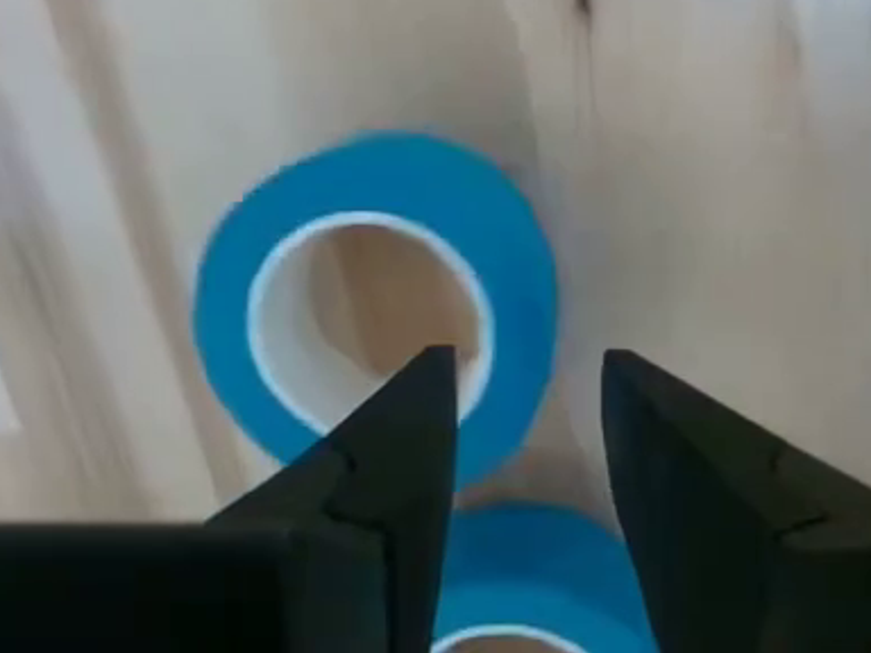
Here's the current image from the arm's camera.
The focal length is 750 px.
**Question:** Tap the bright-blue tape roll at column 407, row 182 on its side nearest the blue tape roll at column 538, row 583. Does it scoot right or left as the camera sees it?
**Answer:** left

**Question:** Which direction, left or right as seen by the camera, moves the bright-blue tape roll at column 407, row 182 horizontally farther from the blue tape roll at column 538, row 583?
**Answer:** left

